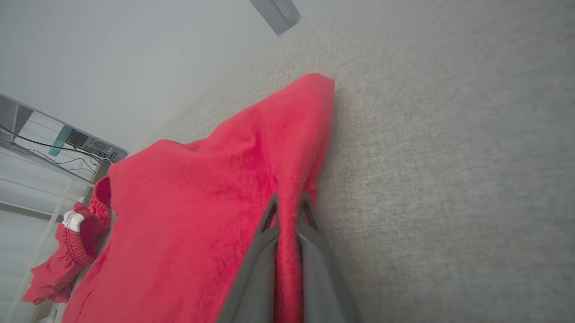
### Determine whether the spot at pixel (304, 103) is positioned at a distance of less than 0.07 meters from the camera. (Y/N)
N.

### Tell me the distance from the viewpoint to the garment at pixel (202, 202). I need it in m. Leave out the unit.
0.136

